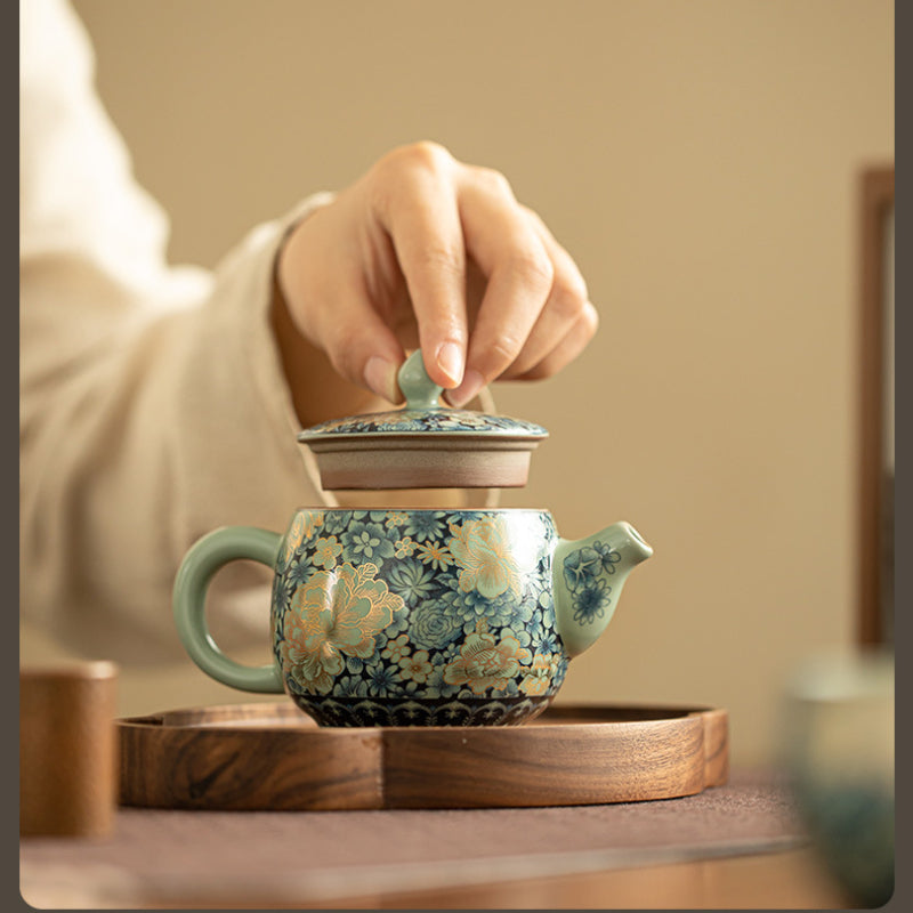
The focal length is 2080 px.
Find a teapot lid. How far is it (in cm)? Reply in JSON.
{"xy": [423, 443], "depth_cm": 65.8}
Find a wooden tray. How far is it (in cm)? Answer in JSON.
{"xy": [419, 761], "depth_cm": 62.2}
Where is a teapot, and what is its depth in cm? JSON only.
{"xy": [417, 581], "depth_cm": 64.5}
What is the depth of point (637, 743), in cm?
64.7
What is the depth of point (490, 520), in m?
0.657
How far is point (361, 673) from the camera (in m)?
0.646
